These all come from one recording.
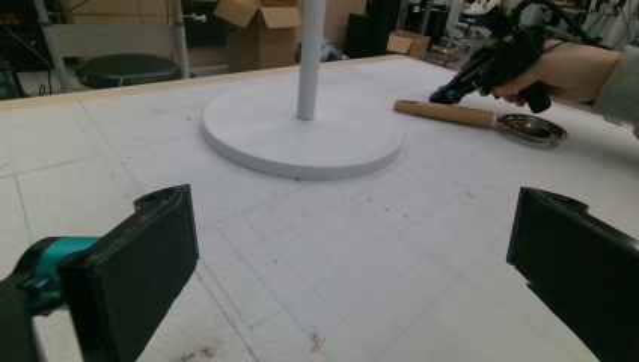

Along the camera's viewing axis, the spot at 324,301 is 6.9 in out.
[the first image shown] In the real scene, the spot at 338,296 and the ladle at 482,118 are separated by 13.2 in, point to point.
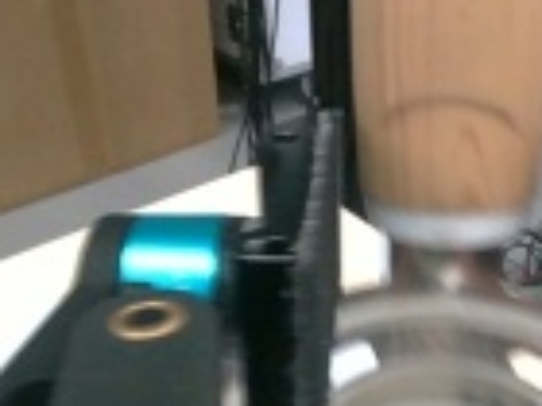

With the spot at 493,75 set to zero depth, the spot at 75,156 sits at 76.7 in.
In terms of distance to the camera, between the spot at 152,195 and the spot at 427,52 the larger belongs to the spot at 152,195.
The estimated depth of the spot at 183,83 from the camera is 83.7 in.
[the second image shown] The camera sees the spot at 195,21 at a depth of 81.7 in.
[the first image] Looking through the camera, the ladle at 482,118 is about 16.2 in away.
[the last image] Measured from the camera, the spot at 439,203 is 4.1 in away.
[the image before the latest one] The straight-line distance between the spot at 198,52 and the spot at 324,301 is 98.2 in.
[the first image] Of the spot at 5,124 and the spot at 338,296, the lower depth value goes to the spot at 338,296.
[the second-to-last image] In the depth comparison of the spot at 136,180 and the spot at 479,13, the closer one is the spot at 136,180.
